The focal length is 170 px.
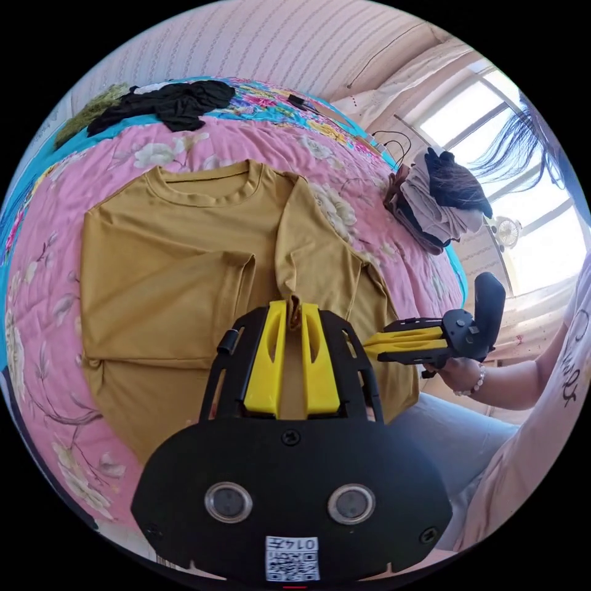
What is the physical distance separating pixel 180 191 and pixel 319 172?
34.8 centimetres

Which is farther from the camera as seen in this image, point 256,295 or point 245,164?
point 245,164

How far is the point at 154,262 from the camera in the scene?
7.03 inches

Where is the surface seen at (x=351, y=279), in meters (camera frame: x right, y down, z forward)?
(0.097, -0.041, 0.302)

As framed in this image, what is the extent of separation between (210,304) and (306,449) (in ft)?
0.639

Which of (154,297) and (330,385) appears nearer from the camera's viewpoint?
(330,385)

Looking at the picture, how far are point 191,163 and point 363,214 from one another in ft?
1.420

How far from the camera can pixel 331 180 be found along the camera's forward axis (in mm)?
402

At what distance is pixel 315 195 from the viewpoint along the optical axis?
0.359 m

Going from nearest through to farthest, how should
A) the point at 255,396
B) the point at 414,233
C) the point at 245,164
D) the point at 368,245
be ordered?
the point at 255,396 < the point at 245,164 < the point at 368,245 < the point at 414,233

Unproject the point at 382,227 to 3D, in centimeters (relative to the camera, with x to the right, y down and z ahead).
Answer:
(24.8, -21.8, 44.8)

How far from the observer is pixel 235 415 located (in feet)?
0.181

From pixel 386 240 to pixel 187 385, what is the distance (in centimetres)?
52.8

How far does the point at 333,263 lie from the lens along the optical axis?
30.0 centimetres

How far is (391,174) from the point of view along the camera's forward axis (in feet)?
2.124

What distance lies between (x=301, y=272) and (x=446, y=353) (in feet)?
0.768

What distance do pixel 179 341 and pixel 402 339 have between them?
27.8 cm

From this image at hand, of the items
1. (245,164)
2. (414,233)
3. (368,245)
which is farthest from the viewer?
(414,233)

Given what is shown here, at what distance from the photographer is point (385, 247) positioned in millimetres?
407

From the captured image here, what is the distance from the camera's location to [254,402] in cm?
6.1

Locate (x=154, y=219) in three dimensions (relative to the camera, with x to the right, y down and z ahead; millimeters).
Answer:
(-212, -122, 187)

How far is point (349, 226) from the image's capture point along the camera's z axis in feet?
1.227

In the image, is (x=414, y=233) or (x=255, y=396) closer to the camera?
(x=255, y=396)
